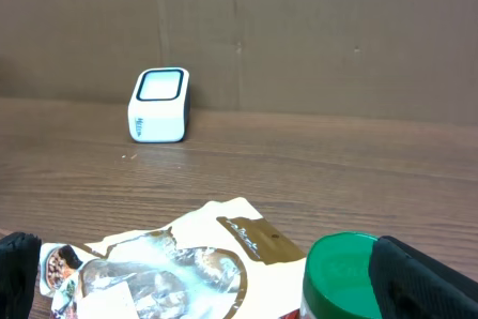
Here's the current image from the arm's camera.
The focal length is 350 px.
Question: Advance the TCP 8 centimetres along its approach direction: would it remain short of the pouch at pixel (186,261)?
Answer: yes

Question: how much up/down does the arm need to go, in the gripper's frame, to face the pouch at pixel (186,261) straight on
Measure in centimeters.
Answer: Jog 16.4 centimetres down.

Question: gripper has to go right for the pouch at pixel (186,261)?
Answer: no

